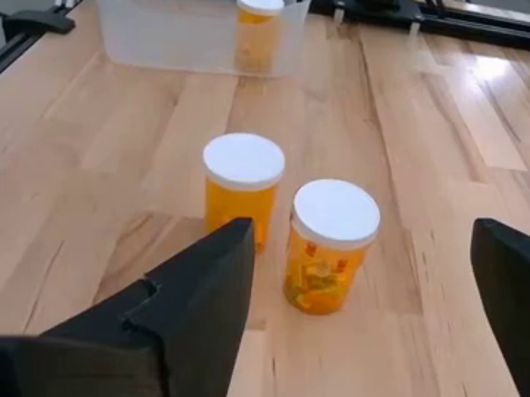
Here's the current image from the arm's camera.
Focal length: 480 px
* **the small white cap at [257, 2] distance from lens:** 0.444 m
* **the small white cap at [257, 2] left/right of gripper:** left
* **Hand cam up/down from the tool axis for the small white cap at [257, 2]:** up
